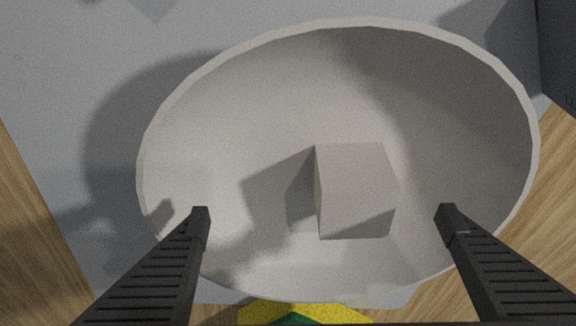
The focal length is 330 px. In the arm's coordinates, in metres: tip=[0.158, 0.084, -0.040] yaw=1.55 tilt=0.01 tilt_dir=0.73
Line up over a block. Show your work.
Block: at (354, 191)
Going straight down, the gripper lands at: (321, 203)
Offset right in the picture ~ 0.014 m
Offset up in the picture ~ 0.007 m
Picture right, in the arm's axes = (cos(yaw), sin(yaw)) = (cos(1.55), sin(1.55)) = (0.021, 1.000)
Picture up, in the arm's axes = (-sin(yaw), cos(yaw)) = (-1.000, 0.021)
Move = offset right * picture right + offset up * picture up = 0.014 * (0.021, 1.000) + 0.007 * (-1.000, 0.021) = (-0.007, 0.014) m
Target = tip + move = (0.158, 0.084) + (-0.007, 0.014) = (0.151, 0.098) m
Length of the move = sqrt((-0.007)**2 + 0.014**2) = 0.016 m
Lined up to begin with (within 0.02 m)? 0.016 < 0.02, so yes
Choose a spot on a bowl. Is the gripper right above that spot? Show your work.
Bowl: at (333, 96)
Going straight down, the gripper lands at: (321, 203)
Offset right in the picture ~ 0.006 m
Offset up in the picture ~ 0.036 m
Picture right, in the arm's axes = (cos(yaw), sin(yaw)) = (cos(1.55), sin(1.55)) = (0.021, 1.000)
Picture up, in the arm's axes = (-sin(yaw), cos(yaw)) = (-1.000, 0.021)
Move = offset right * picture right + offset up * picture up = 0.006 * (0.021, 1.000) + 0.036 * (-1.000, 0.021) = (-0.036, 0.007) m
Target = tip + move = (0.158, 0.084) + (-0.036, 0.007) = (0.122, 0.091) m
Length of the move = sqrt((-0.036)**2 + 0.007**2) = 0.037 m
Lined up (within 0.02 m)? 0.037 >= 0.02, so no
